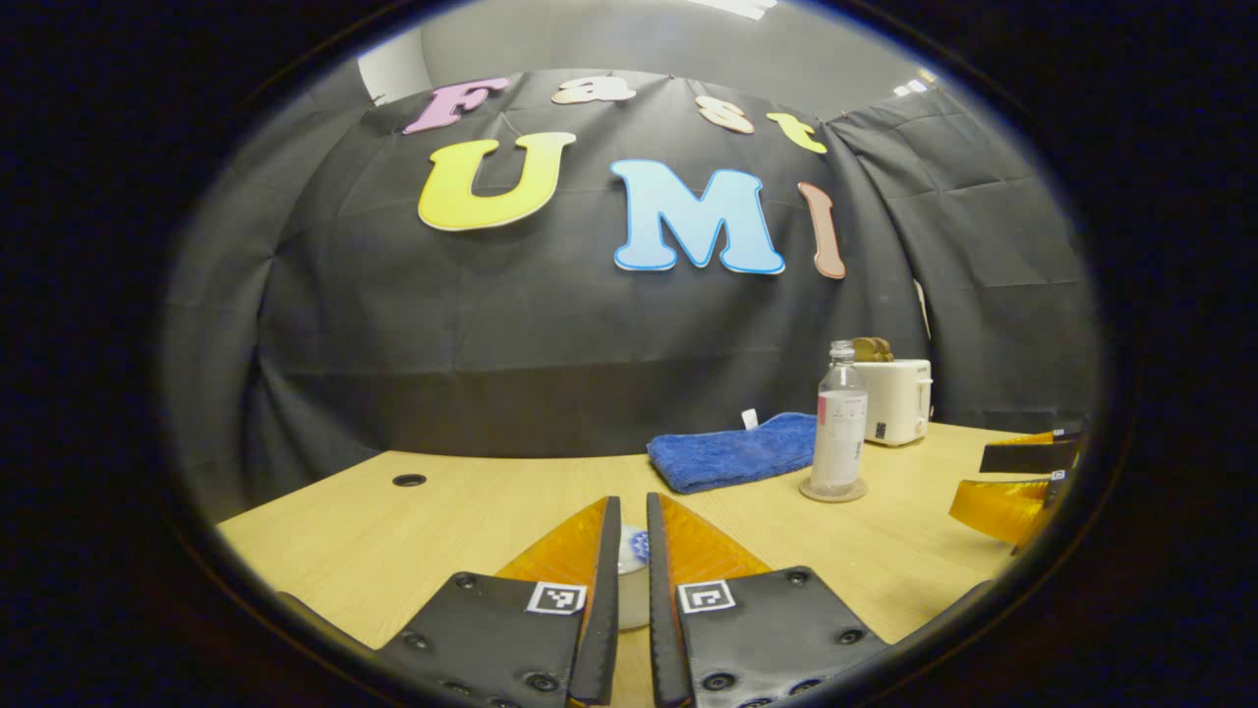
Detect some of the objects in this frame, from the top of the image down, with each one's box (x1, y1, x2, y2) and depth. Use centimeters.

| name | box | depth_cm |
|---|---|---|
| yellow letter U | [419, 132, 576, 231] | 50.7 |
| blue letter M | [610, 159, 784, 274] | 60.0 |
| brown letter I | [798, 182, 846, 279] | 66.8 |
| clear glass bottle | [808, 340, 868, 497] | 30.0 |
| blue towel | [647, 413, 816, 494] | 48.3 |

